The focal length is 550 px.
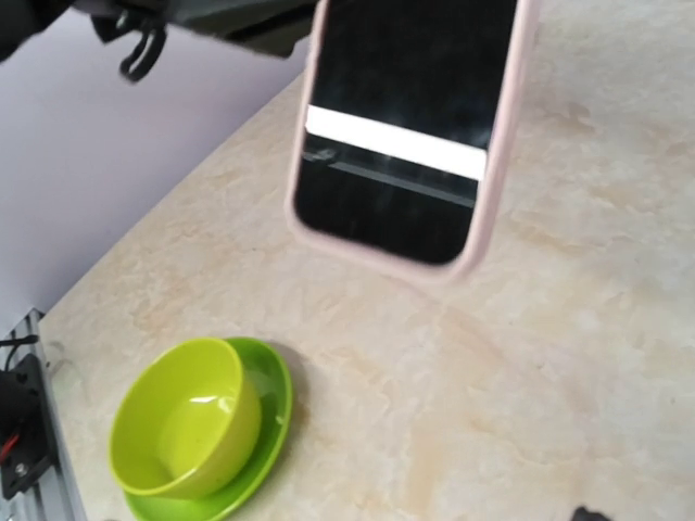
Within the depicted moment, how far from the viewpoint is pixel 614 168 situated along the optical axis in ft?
1.18

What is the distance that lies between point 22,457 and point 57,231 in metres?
0.32

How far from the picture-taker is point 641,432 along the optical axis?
24.2 cm

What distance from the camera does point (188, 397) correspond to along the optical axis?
392 mm

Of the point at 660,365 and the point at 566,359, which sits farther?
the point at 566,359

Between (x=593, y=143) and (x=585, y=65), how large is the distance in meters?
0.11

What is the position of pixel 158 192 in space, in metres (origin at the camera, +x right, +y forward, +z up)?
(-0.256, 0.746, 0.095)

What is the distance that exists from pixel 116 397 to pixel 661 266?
444mm

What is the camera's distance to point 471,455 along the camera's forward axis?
281 mm

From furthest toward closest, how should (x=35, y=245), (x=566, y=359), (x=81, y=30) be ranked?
(x=35, y=245), (x=81, y=30), (x=566, y=359)

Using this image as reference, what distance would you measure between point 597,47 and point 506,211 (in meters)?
0.21

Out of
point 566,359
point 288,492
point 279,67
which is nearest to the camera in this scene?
point 566,359

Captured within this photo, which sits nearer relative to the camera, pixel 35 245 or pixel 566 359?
pixel 566 359

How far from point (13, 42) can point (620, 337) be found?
1.172 ft

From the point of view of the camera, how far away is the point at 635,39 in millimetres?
439

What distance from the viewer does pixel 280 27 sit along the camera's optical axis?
20.6cm

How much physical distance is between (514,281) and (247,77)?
55.2 cm

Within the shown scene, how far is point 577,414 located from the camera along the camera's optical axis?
26.6cm

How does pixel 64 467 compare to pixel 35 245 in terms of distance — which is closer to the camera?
pixel 64 467

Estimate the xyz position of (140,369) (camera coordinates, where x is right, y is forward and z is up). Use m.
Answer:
(-0.183, 0.481, -0.099)

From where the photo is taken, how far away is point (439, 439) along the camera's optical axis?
0.30m

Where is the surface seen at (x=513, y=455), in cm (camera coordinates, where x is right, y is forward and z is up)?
(8.8, 26.9, -10.0)

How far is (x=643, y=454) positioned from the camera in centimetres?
23.5
